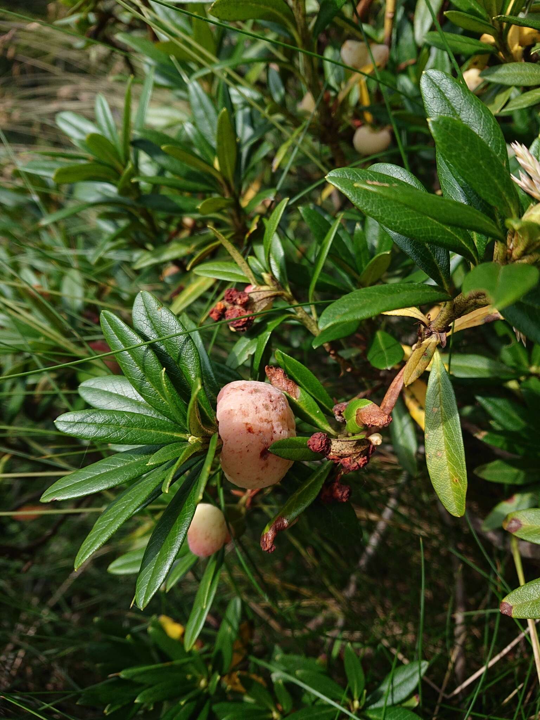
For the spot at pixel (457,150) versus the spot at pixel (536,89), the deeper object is the spot at pixel (536,89).
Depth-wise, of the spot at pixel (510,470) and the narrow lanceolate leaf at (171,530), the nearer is the narrow lanceolate leaf at (171,530).
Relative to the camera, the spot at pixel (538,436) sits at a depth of 0.18 m.
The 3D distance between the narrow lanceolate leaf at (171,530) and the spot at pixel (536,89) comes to 0.11 m.
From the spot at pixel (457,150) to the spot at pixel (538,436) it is 0.09 m.
